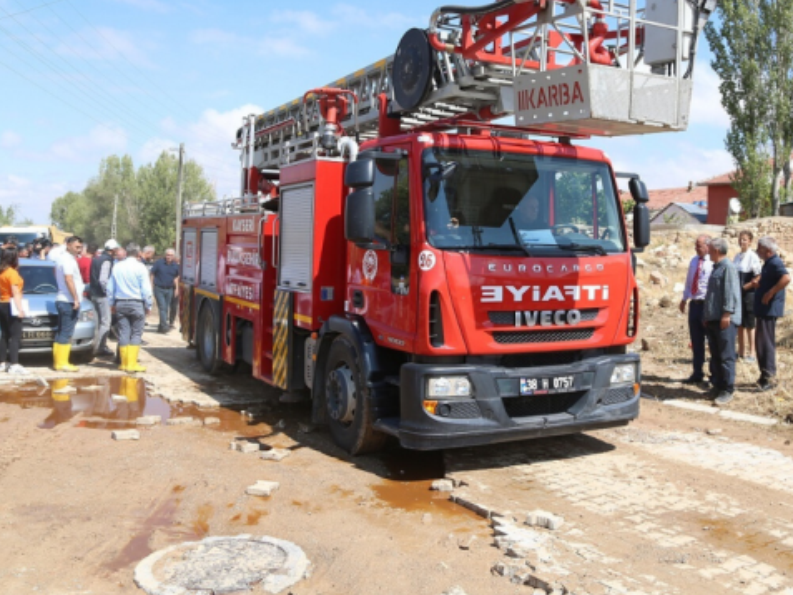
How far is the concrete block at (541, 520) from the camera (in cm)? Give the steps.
Opposite edges: (525, 516), (563, 523)
Real size ≈ 23.5 cm
Size in the image = √((563 - 525)² + (523 - 516)²) = 39 px
Focal length ≈ 790 px
Distance = focal length × real size / size in the image = 790 × 23.5 / 39 = 476.0 cm
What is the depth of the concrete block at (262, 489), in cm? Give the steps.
Opposite edges: (246, 487), (278, 489)
Real size ≈ 22.1 cm
Size in the image = √((278 - 246)² + (489 - 487)²) = 32 px
Distance = focal length × real size / size in the image = 790 × 22.1 / 32 = 545.6 cm
